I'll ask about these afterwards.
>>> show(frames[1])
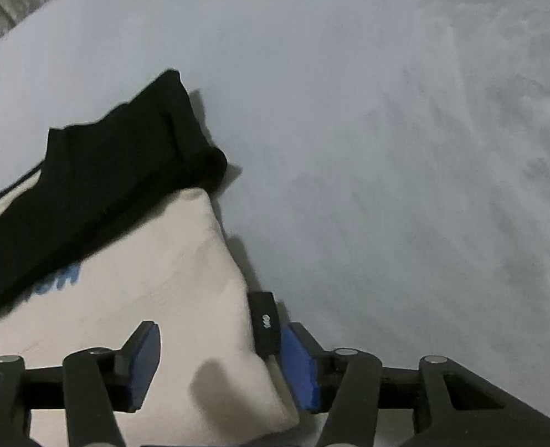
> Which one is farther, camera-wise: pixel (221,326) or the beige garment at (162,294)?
That would be the beige garment at (162,294).
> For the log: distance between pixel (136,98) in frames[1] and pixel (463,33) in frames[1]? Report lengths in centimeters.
Looks like 27.6 centimeters.
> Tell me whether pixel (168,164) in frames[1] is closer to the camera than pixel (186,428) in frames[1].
No
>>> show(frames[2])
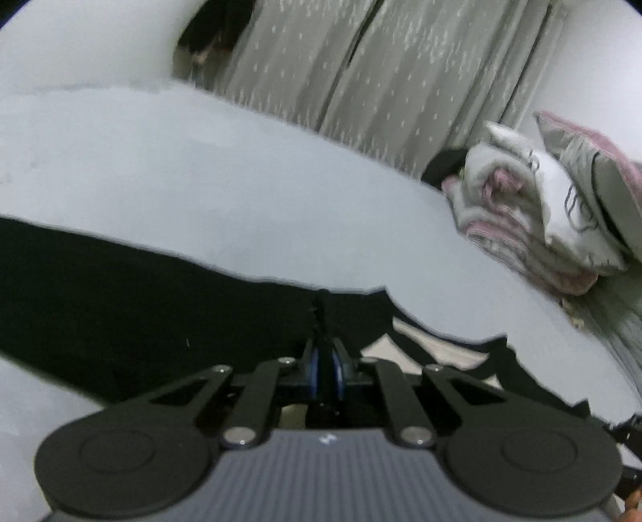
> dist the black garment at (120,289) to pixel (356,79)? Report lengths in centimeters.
It's about 230.6 centimeters.
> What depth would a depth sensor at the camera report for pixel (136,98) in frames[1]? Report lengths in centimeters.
I'd say 33.7 centimeters.
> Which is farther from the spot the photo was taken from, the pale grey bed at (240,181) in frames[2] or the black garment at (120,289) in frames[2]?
The pale grey bed is deeper.
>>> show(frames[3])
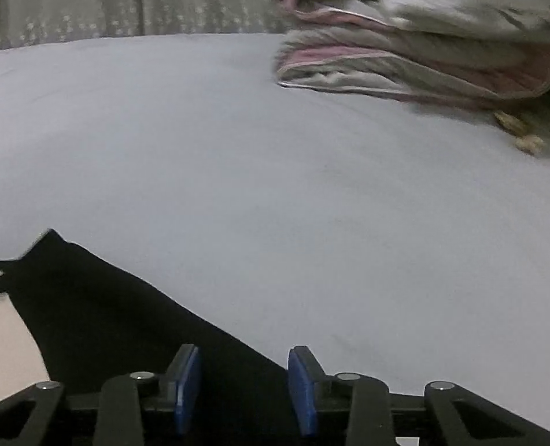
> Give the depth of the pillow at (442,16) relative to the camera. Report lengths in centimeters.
That's 48.3 centimeters.
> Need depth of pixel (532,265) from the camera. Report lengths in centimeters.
It's about 26.8 centimeters away.
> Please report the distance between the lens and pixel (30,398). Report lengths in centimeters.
Around 7.4 centimeters.
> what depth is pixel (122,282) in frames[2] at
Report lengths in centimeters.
Approximately 16.4 centimeters.
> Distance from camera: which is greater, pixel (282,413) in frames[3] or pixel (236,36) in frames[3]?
Pixel (236,36) in frames[3] is further away.
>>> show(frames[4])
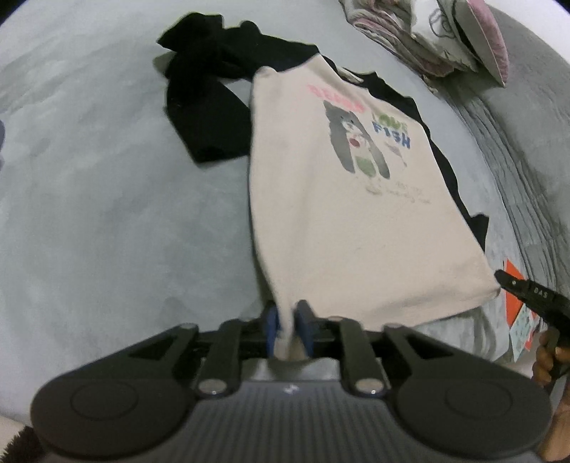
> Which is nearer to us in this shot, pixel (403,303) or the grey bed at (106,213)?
The grey bed at (106,213) sits closer.
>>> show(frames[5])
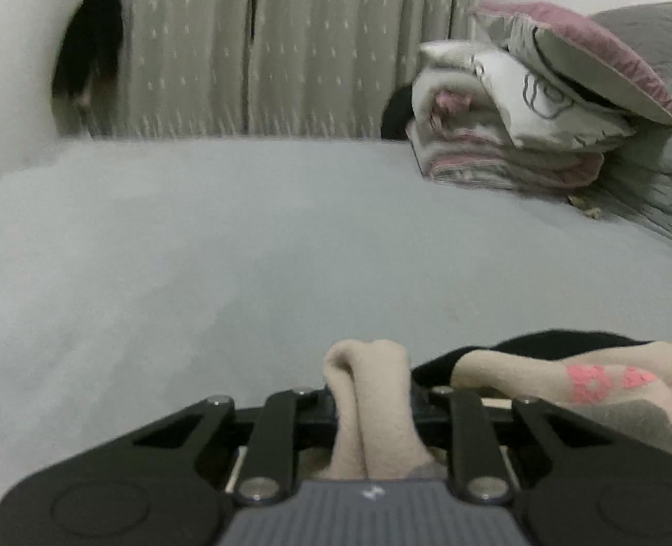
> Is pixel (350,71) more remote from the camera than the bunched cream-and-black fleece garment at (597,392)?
Yes
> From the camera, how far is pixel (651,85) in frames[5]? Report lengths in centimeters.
Pixel (651,85) in frames[5] sits about 55.1 centimeters away.
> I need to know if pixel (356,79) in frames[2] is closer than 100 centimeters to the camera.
No
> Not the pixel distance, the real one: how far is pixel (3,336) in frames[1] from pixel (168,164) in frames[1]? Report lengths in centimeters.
That's roughly 17.5 centimeters.
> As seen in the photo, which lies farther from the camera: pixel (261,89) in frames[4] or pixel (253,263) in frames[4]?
It would be pixel (261,89) in frames[4].
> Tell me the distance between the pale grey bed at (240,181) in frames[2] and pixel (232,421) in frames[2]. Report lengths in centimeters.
About 39.4 centimeters, straight-line.
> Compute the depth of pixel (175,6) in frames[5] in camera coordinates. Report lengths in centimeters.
Its depth is about 190.9 centimeters.
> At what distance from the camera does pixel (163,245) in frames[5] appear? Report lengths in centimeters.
That's 46.2 centimeters.
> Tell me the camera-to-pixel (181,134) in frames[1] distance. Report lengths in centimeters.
It's about 28.1 centimeters away.
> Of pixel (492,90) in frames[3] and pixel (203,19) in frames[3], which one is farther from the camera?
Pixel (203,19) in frames[3], by depth.
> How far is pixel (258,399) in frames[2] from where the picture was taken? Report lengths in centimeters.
Estimated at 7.6 centimeters.
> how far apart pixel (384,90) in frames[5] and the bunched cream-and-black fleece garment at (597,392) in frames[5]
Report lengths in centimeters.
About 242.8 centimeters, straight-line.
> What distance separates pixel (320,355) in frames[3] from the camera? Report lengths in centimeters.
20.1 centimeters.
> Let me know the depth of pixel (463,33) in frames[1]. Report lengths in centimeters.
Approximately 26.6 centimeters.
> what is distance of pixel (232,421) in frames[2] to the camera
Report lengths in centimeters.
Depth: 6.4 centimeters.
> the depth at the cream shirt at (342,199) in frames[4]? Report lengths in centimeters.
Roughly 25.0 centimeters from the viewpoint.
